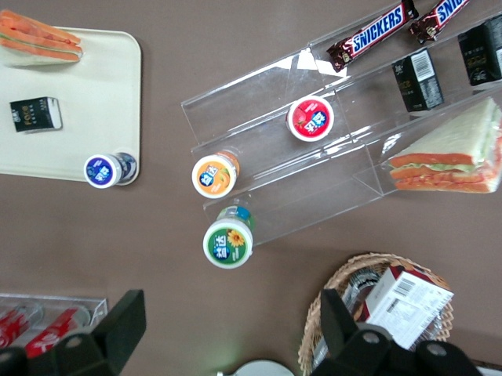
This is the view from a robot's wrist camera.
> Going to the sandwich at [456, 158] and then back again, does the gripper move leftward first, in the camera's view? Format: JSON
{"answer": "no"}
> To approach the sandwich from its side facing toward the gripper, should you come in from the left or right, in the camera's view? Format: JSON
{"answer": "left"}
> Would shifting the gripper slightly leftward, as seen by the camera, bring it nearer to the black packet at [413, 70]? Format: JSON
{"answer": "no"}
